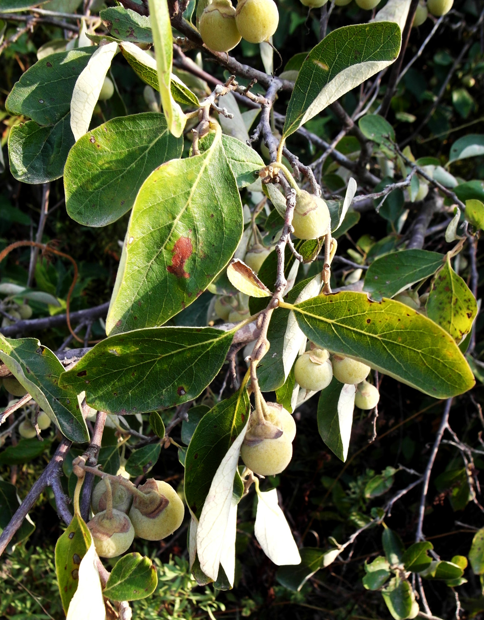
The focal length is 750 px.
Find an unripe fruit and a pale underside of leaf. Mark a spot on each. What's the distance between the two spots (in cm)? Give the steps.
Unripe fruit: pixel (156, 511), depth ≈ 20.0 cm
Pale underside of leaf: pixel (217, 511), depth ≈ 17.0 cm
Difference across the image ≈ 1.9 cm
Depth difference = 20.0 - 17.0 = 3.0 cm
Total distance = √(difference across the image² + depth difference²) = √(1.9² + 3.0²) = 3.6 cm
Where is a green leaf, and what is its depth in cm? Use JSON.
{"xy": [176, 238], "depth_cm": 17.7}
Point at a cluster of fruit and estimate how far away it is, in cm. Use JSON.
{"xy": [132, 513], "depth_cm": 20.3}
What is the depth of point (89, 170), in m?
0.193
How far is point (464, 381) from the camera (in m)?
0.163
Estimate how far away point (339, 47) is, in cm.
20.1
